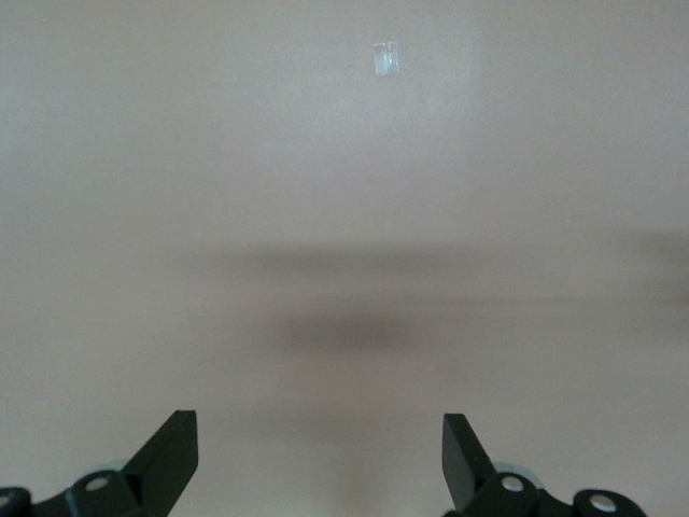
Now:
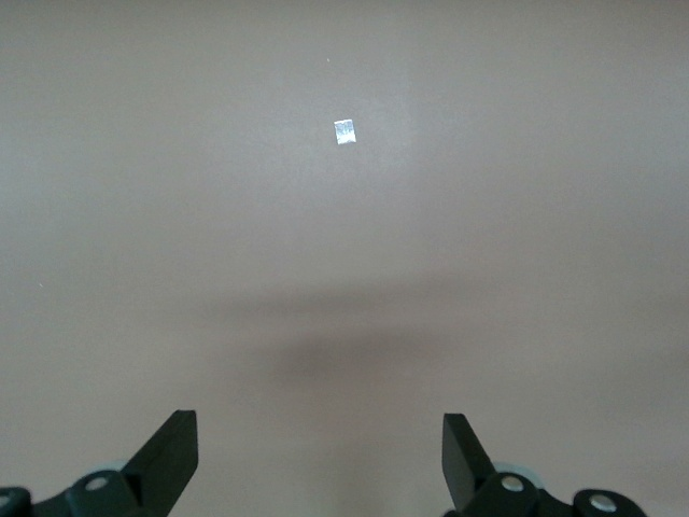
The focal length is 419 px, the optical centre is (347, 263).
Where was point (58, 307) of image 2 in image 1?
[16, 251]
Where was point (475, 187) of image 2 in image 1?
[544, 147]
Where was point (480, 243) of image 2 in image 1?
[541, 219]
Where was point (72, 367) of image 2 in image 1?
[32, 324]
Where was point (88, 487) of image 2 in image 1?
on the gripper
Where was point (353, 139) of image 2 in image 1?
[396, 69]
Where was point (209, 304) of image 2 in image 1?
[198, 264]
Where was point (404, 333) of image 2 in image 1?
[432, 320]
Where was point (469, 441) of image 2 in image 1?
on the gripper
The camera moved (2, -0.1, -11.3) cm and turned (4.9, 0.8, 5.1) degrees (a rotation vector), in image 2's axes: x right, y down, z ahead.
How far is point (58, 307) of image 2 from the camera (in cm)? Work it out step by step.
Match in image 1: (16, 251)
Lens distortion: small
Without the rotation = (16, 251) rotated by (-4.9, -0.8, -5.1) degrees = (7, 317)
Parallax in x = 7 - 58 = -51 px
Pixels from centre = 7 - 347 = -340 px
Depth = (focal length * move right - pixels from centre * move ahead) / parallax = (419 * 2 - (-340) * (-11.3)) / (-51) = (838 - 3842) / (-51) = -3004 / (-51) = 58.9 cm
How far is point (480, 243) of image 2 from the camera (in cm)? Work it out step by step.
Match in image 1: (541, 219)
Lens distortion: small
Without the rotation = (541, 219) rotated by (-4.9, -0.8, -5.1) degrees = (530, 239)
Parallax in x = 530 - 480 = 50 px
Pixels from centre = 530 - 347 = 183 px
Depth = (focal length * move right - pixels from centre * move ahead) / parallax = (419 * 2 - 183 * (-11.3)) / 50 = (838 - (-2067.9)) / 50 = 2905.9 / 50 = 58.1 cm
